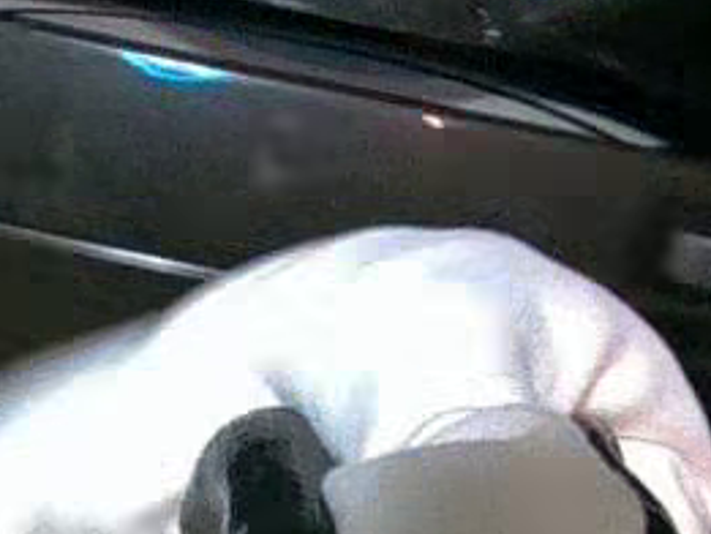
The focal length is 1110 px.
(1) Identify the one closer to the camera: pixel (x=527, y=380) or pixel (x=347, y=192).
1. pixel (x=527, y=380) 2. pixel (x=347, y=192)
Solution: 1.
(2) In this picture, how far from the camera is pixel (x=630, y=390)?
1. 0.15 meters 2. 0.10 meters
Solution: 2.
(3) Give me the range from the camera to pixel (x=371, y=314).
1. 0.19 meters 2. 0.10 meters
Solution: 2.
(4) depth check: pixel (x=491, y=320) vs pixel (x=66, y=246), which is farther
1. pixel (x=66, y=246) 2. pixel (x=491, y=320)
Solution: 1.
